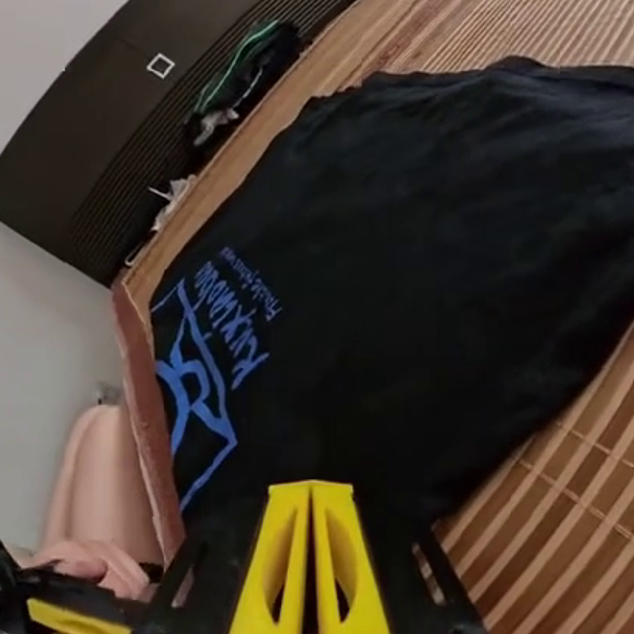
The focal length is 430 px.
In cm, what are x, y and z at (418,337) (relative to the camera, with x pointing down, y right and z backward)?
(1.1, 6.2, -26.6)

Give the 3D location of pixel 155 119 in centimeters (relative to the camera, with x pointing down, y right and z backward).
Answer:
(-89.0, -68.2, -178.8)

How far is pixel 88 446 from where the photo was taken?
0.685 metres

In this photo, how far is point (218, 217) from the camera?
83.0 cm

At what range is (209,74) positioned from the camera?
183.1cm

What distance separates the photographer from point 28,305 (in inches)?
72.17

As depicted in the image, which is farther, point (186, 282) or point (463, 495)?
point (186, 282)

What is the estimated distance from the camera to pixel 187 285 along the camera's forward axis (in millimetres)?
722

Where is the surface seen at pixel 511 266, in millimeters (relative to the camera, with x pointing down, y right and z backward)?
(-33, 112, -244)

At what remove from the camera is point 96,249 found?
71.08 inches

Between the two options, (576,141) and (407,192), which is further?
(407,192)

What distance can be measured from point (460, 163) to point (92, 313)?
6.575 ft

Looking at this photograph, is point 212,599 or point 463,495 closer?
point 212,599

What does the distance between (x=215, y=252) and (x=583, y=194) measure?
1.879ft

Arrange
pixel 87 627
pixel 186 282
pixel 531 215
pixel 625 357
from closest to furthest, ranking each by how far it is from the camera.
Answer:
pixel 87 627 → pixel 625 357 → pixel 531 215 → pixel 186 282

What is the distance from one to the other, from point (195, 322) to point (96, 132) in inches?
63.14

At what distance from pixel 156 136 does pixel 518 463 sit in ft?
6.561

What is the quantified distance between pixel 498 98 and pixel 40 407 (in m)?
2.313

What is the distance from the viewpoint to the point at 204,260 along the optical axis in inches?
28.62

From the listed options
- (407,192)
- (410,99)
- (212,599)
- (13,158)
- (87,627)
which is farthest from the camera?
(13,158)

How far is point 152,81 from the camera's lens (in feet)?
5.755

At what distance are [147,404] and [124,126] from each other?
1616 millimetres

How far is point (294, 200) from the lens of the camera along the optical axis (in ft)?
1.952
